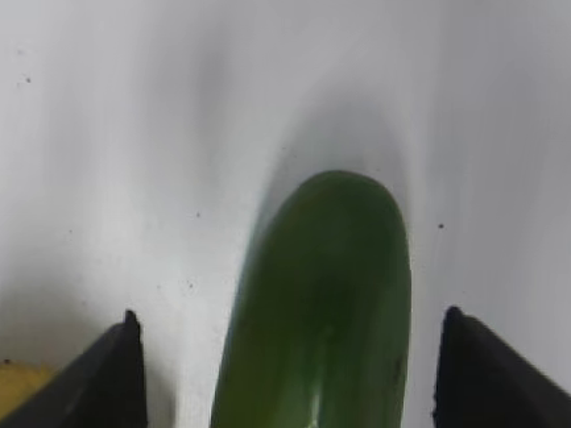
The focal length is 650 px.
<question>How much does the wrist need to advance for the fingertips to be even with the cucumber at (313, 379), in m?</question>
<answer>0.010 metres</answer>
